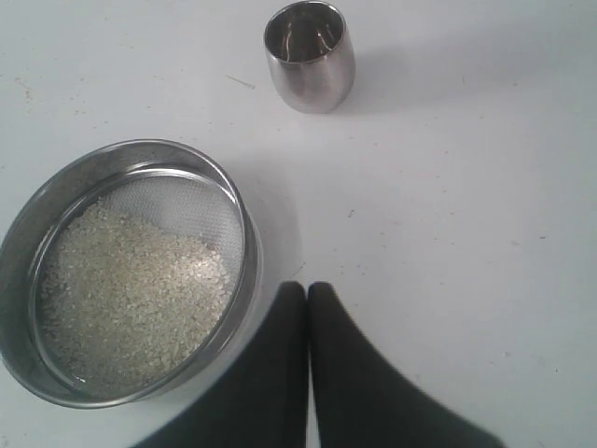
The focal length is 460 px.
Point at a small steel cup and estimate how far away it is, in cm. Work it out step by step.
Location: (308, 39)
Opposite edges: (270, 66), (352, 48)
Apparent size = sqrt((352 - 270)**2 + (66 - 48)**2) = 84 px
Real size ~ 7.0 cm
Distance from the camera = focal length * real size / apparent size = 460 * 7.0 / 84 = 38.3 cm
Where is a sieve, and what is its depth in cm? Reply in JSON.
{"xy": [162, 182], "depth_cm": 42.5}
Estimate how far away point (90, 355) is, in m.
0.360
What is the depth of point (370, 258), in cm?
35.8
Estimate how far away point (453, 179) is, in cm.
37.4
